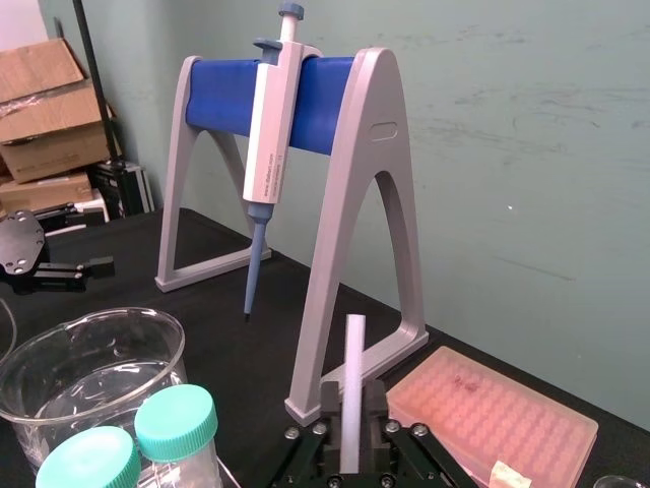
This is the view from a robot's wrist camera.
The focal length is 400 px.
Estimate depth: pixel (561, 308). Give it in millimeters. Digits only.
Answer:
611
Estimate depth: pixel (546, 172). Give it in millimeters. Digits only.
Answer:
567
Estimate depth: pixel (340, 246). Give it in millimeters. Digits only.
Answer:
283
Estimate depth: pixel (234, 356). Give it in millimeters. Digits only.
Answer:
400
Estimate depth: pixel (115, 302). Give it in millimeters. Digits only.
Answer:
492
Estimate depth: pixel (14, 103). Give it in millimeters. Digits only.
Answer:
1433
